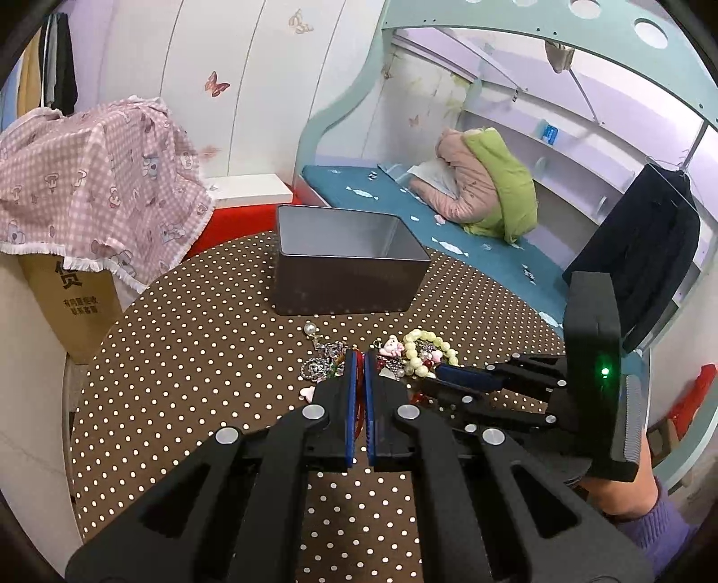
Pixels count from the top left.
**Question:** what is distance of the spot at pixel (x=547, y=232) to the camera
[m] Leave out the unit.
**Answer:** 1.385

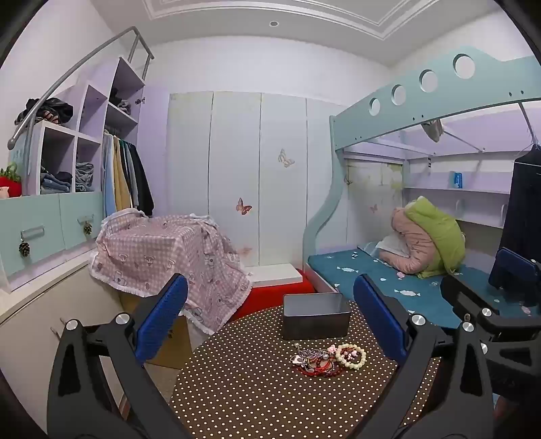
**Question:** what is distance of the spot at pixel (x=190, y=331) to the camera
[m] Leave out the unit.
**Answer:** 0.838

